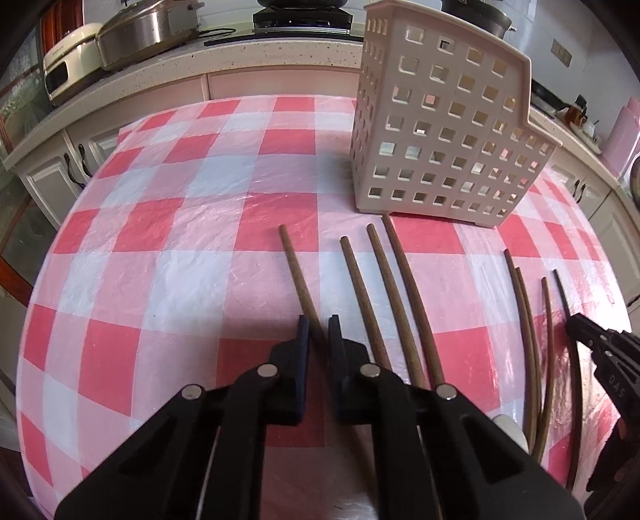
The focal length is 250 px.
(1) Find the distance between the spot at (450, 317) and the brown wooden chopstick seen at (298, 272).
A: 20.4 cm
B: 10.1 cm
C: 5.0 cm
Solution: B
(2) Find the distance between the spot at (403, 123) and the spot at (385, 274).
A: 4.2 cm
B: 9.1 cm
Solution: B
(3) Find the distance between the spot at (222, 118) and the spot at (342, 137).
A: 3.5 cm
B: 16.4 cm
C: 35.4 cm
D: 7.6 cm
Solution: B
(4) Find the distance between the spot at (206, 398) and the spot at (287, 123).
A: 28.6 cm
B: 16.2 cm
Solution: A
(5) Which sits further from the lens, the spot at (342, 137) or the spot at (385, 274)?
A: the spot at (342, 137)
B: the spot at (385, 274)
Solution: A
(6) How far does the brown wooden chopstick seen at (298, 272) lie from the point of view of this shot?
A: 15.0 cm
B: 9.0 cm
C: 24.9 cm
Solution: A
